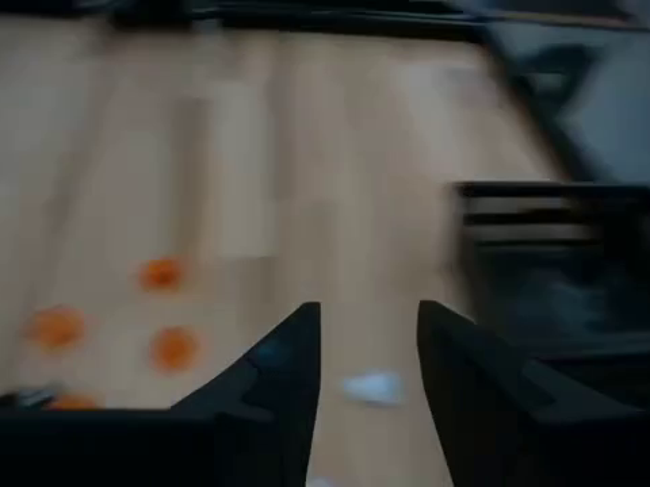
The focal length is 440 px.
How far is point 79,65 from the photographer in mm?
398

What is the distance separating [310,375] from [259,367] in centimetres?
1.6

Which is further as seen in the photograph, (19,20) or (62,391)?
(19,20)

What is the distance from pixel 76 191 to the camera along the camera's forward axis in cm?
30.6

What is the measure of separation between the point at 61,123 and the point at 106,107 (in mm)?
37

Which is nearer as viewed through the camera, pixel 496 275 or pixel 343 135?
pixel 496 275

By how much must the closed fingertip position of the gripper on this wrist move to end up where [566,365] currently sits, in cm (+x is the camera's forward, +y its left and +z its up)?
(9.7, -10.3, -3.9)

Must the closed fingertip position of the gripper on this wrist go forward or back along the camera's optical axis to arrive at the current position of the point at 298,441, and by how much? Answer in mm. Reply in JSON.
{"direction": "back", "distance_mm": 35}

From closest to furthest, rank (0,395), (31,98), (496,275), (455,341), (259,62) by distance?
(455,341), (0,395), (496,275), (31,98), (259,62)

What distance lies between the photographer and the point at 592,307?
0.28 metres

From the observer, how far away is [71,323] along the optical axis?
24.3 cm

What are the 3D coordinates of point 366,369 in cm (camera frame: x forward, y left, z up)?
(24.5, -2.3, -7.0)

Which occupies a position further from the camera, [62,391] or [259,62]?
[259,62]

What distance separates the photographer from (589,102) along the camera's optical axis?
41.9cm

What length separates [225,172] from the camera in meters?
0.33

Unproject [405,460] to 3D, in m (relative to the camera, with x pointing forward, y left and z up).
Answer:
(0.219, -0.040, -0.109)

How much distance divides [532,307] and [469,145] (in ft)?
0.53

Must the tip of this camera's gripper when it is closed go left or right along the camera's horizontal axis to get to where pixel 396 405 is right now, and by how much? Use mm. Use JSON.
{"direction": "right", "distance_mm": 27}

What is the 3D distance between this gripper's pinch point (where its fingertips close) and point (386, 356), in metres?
0.15

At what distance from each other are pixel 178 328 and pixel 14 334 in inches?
3.43

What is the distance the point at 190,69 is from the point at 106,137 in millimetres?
113

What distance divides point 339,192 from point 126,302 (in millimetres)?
162

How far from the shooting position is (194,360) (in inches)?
9.43

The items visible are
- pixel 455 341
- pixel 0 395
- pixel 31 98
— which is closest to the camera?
pixel 455 341

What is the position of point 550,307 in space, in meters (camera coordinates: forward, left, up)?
(0.281, -0.145, -0.041)

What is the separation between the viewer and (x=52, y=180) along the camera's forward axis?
310 millimetres

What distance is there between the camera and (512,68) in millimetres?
436
